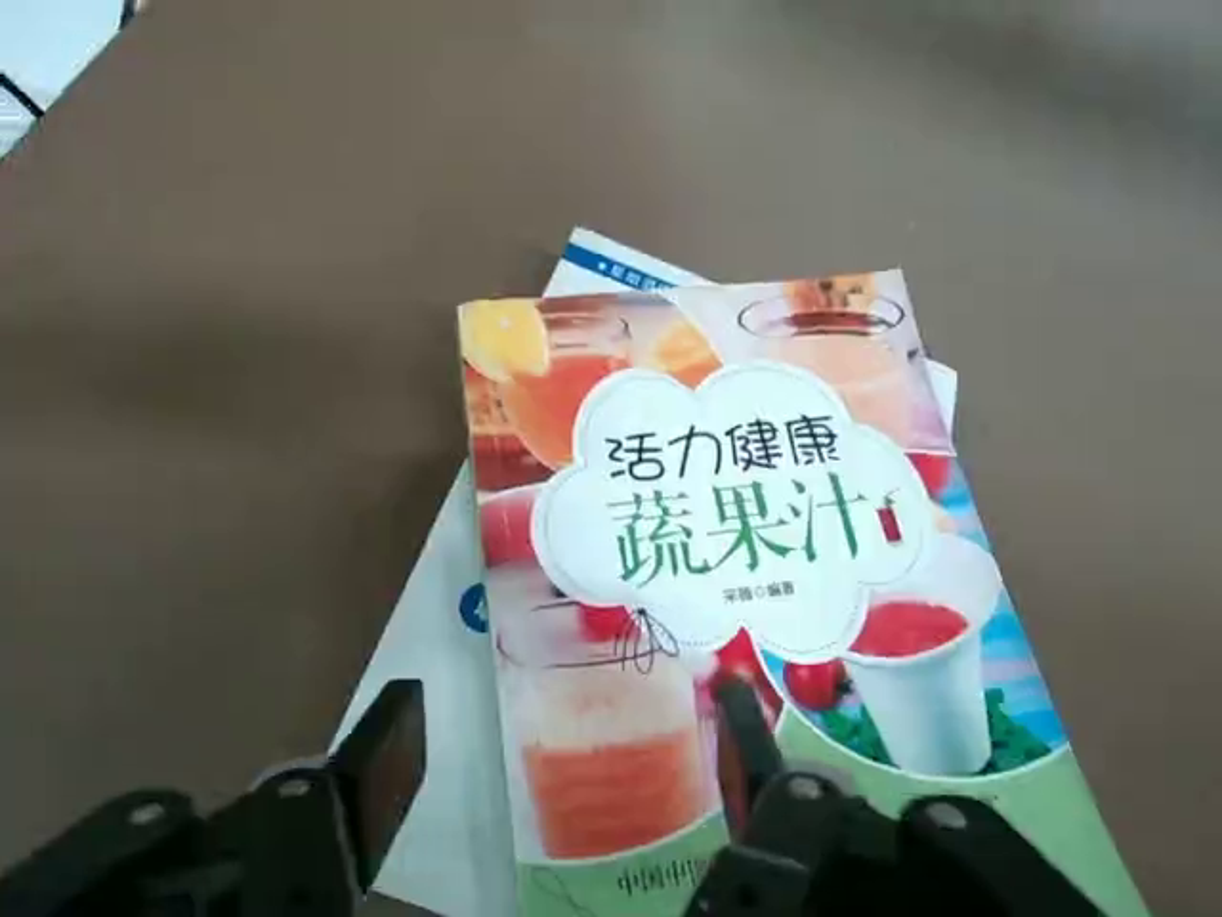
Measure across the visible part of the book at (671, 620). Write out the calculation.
Real span: about 17.5 cm
Opposite edges: (492, 639), (1003, 587)
Span in pixels = sqrt((1003 - 492)^2 + (639 - 587)^2) = 514 px
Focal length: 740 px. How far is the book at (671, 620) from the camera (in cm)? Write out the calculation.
Distance from the camera = focal length * real span / span in pixels = 740 * 17.5 / 514 = 25.2 cm
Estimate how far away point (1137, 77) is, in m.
0.52
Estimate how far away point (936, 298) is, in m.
0.39
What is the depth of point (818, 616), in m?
0.24
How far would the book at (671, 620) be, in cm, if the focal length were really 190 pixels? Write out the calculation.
Distance from the camera = focal length * real span / span in pixels = 190 * 17.5 / 514 = 6.5 cm
